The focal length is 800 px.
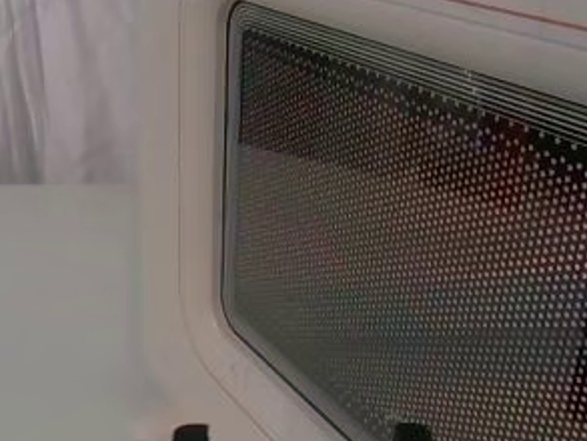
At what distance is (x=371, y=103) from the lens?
214mm

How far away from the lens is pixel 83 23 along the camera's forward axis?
63.8 centimetres

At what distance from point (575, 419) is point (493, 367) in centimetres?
2.4

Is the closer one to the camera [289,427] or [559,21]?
[559,21]

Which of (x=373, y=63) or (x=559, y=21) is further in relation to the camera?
(x=373, y=63)

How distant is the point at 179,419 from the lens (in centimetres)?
36.5

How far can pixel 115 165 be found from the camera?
691 millimetres

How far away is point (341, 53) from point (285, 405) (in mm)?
130

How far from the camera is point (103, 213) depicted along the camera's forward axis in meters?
0.57

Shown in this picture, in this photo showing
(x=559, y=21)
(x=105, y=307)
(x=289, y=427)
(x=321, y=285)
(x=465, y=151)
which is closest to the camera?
(x=559, y=21)

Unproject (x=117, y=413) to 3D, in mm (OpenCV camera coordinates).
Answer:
(-83, 91, 375)

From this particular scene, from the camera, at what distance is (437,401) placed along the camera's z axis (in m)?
0.22

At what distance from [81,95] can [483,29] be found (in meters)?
0.55

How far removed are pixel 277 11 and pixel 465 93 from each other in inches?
2.99

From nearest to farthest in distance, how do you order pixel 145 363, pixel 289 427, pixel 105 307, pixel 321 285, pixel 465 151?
1. pixel 465 151
2. pixel 321 285
3. pixel 289 427
4. pixel 145 363
5. pixel 105 307

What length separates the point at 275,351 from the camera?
11.13 inches

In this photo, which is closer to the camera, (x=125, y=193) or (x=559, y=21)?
(x=559, y=21)

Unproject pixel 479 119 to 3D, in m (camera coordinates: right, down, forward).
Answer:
(0.043, -0.023, 0.184)

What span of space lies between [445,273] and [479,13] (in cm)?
6.9

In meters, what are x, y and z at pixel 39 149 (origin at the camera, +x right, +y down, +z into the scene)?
(-0.221, -0.062, 0.676)

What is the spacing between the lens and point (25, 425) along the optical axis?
36.3cm

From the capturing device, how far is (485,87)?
17.9 centimetres

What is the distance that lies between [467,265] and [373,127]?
45 mm
